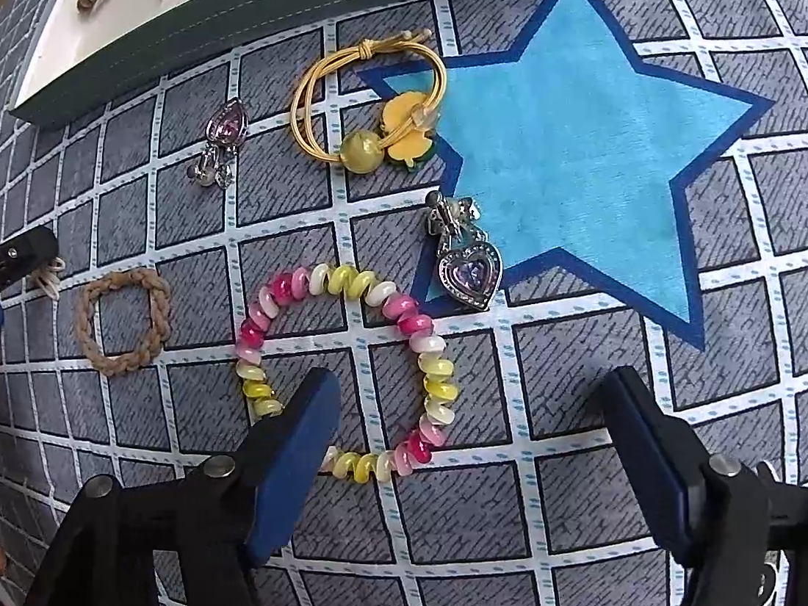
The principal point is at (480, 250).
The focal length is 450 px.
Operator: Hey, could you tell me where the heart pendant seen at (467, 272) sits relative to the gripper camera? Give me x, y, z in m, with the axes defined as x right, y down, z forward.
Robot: (-0.001, 0.004, 0.127)
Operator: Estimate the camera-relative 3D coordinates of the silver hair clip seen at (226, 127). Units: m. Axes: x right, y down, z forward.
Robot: (-0.089, -0.048, 0.144)
